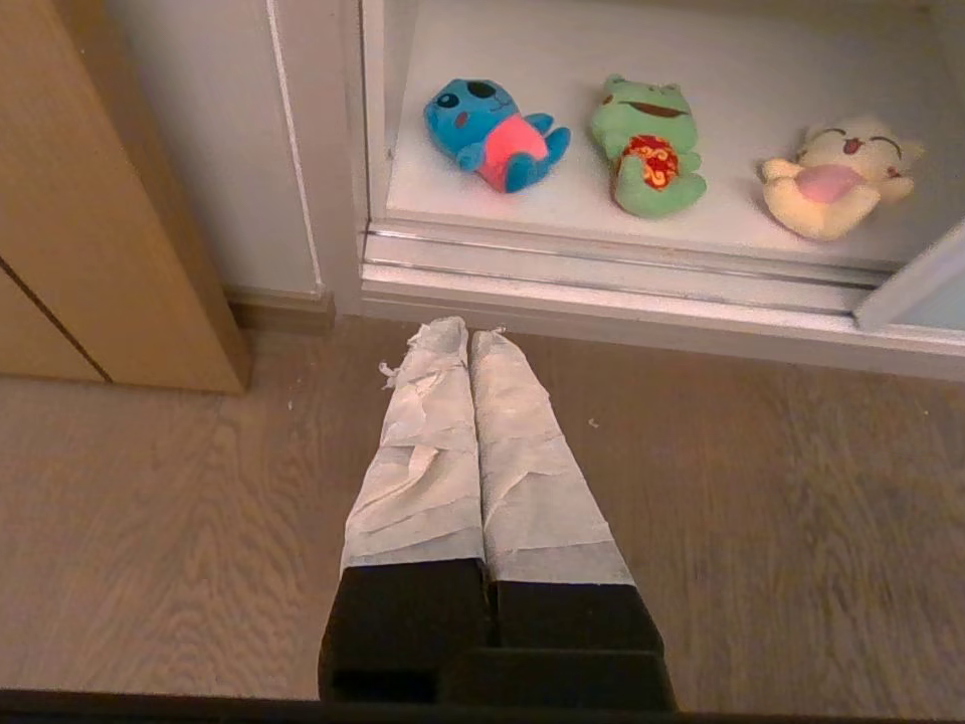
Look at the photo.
In this image, the depth of the blue toy is roughly 78 cm.
Edge to edge, the blue toy spans 10 cm.
At full length, the frog seen at (642,119) measures close to 18 cm.
